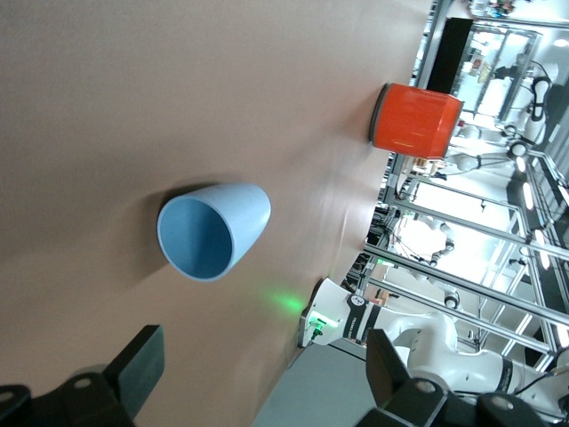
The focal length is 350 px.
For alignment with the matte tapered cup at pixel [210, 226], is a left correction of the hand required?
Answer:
yes
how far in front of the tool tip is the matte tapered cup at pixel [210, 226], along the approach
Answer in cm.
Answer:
18.5
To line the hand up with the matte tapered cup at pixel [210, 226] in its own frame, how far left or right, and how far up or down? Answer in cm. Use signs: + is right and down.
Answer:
-6.7, -3.7
